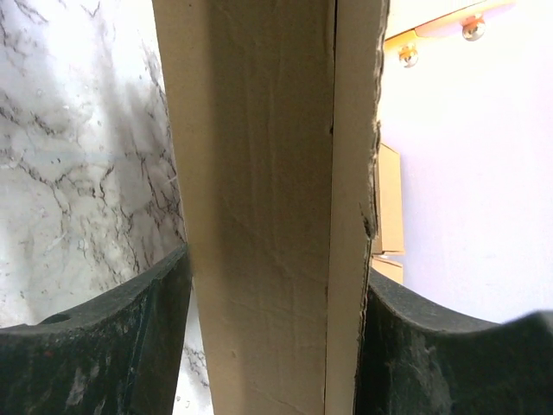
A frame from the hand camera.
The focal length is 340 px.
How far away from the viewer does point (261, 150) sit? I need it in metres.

0.09m from the camera.

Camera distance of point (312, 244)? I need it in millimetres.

100mm from the camera.

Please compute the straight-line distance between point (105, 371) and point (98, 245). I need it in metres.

I get 0.20m.

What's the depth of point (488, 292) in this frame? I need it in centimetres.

That's 55cm.

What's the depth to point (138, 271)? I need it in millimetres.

Its depth is about 271mm.

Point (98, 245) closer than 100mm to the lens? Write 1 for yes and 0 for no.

0

